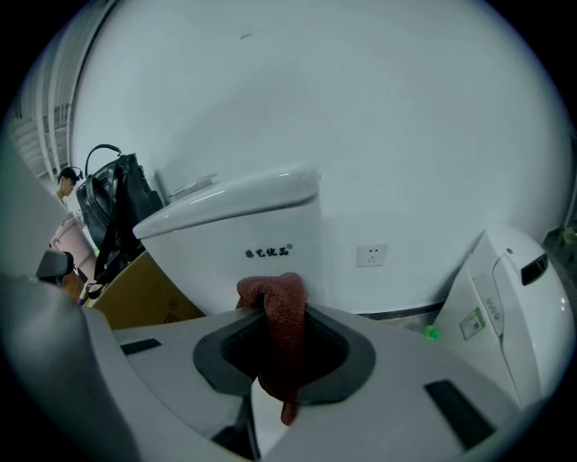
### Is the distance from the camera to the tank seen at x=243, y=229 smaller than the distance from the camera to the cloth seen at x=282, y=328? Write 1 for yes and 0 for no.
0

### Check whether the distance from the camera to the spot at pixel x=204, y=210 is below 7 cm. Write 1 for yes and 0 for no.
0

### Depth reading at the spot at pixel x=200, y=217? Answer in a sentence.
In this image, the depth of the spot at pixel x=200, y=217 is roughly 11.4 cm.

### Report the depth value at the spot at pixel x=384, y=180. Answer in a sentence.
Seen from the camera, the spot at pixel x=384, y=180 lies at a depth of 23.7 cm.

